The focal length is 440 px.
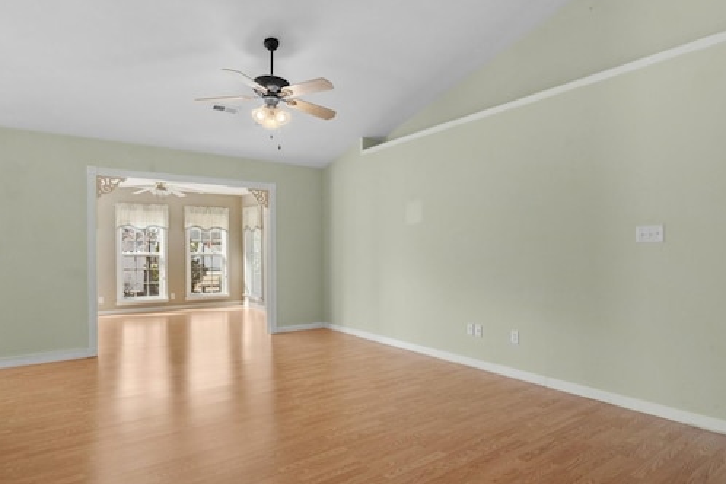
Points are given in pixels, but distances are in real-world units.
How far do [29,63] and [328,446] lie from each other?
158 inches

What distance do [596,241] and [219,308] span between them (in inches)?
315

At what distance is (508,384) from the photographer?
13.3ft

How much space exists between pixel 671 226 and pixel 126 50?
4529 mm

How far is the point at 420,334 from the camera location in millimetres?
5308

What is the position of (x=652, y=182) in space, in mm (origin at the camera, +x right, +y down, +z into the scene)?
(2143, -435, 3322)

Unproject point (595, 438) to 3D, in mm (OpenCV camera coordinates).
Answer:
(1505, 1272, 2870)

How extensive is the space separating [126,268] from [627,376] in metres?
8.90

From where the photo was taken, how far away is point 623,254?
3.47m

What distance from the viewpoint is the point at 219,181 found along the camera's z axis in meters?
6.20

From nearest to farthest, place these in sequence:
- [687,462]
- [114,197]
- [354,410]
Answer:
[687,462], [354,410], [114,197]

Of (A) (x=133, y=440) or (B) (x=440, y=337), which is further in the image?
(B) (x=440, y=337)

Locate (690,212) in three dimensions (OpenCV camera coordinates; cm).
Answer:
(228, -21, 313)

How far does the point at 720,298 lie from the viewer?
2977 millimetres

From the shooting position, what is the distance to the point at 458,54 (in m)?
4.56

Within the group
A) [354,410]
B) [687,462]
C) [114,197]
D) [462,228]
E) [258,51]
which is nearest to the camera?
[687,462]

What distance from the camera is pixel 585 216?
3.72 m

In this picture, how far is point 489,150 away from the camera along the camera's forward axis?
453 centimetres

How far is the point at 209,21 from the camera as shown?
351 cm

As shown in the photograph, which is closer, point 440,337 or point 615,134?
point 615,134

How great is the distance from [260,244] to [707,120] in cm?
817

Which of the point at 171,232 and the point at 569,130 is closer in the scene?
the point at 569,130

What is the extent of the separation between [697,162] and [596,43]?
1.40 metres
